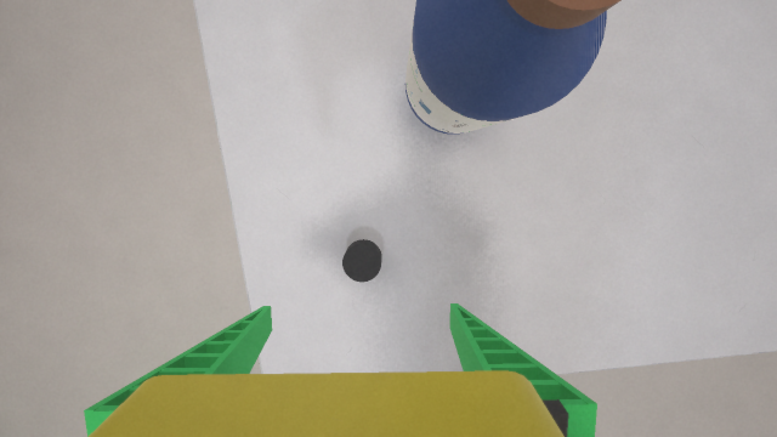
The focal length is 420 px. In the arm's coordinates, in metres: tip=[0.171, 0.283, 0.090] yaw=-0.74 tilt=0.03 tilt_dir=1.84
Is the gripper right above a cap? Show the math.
Cap: at (362, 260)
Going straight down, the gripper lands at: (373, 254)
Offset right in the image: about -0.008 m
Offset up in the image: about -0.003 m
Image right, in the arm's axes = (cos(yaw), sin(yaw)) = (cos(-0.74), sin(-0.74)) = (0.738, -0.674)
Image up, in the arm's axes = (-sin(yaw), cos(yaw)) = (0.674, 0.738)
Move = offset right * image right + offset up * image up = -0.008 * (0.738, -0.674) + (-0.003) * (0.674, 0.738) = (-0.008, 0.003) m
New position = tip + move = (0.171, 0.283) + (-0.008, 0.003) = (0.163, 0.286) m
Distance to move = sqrt((-0.008)^2 + 0.003^2) = 0.009 m
Lined up (within 0.02 m)? 0.009 < 0.02, so yes
